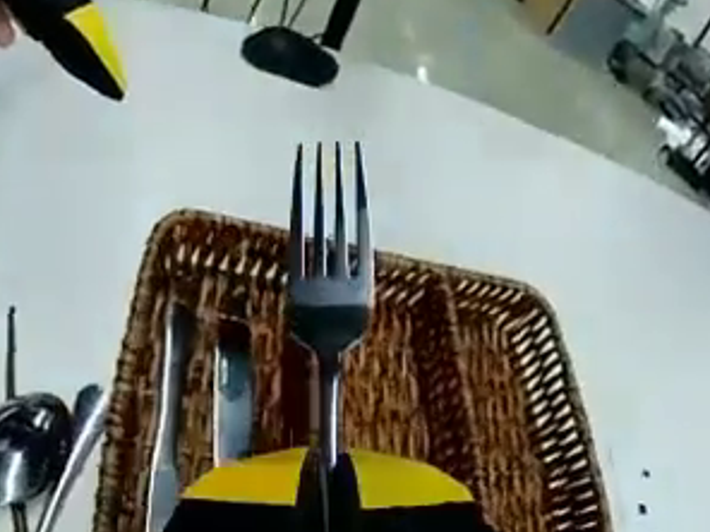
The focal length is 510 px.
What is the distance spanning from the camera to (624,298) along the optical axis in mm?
467

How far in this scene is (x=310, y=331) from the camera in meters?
0.14

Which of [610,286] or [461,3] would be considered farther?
[461,3]

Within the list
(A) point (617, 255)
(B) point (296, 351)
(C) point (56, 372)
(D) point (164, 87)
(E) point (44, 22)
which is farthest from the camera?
(A) point (617, 255)

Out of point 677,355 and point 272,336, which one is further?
point 677,355

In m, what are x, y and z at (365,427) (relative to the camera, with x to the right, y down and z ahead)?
(0.007, 0.088, 0.268)

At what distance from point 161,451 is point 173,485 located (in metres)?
0.02

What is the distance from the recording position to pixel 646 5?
4206 millimetres

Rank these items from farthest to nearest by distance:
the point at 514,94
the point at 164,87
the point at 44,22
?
the point at 514,94, the point at 164,87, the point at 44,22

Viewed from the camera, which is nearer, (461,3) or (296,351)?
(296,351)

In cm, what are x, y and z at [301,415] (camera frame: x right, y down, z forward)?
(-2.7, 7.8, 25.5)

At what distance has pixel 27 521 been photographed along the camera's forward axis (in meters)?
0.17

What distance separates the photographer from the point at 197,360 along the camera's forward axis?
0.836 feet

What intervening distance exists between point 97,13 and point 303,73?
29.8 cm

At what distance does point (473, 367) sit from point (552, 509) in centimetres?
10.8

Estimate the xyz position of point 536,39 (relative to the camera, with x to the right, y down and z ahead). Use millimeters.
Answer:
(1586, -1911, 3865)

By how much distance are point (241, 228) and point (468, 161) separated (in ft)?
1.00

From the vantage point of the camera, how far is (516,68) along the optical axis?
3.15 meters

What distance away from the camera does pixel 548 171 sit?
565mm

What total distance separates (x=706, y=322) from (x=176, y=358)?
0.59m

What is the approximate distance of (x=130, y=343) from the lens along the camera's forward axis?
7.77 inches

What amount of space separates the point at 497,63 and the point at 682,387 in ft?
10.02

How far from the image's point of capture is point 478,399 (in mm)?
308
